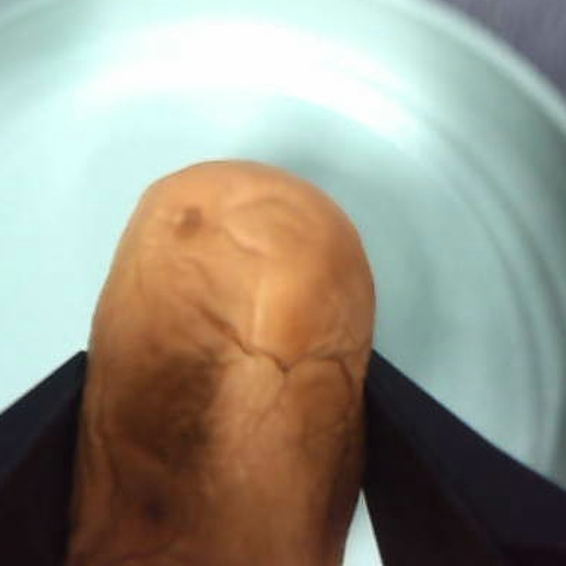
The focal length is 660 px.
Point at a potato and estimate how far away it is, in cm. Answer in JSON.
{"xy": [222, 422], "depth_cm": 9.7}
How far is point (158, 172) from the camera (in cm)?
17.3
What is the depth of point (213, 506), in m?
0.09
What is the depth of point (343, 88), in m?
0.17
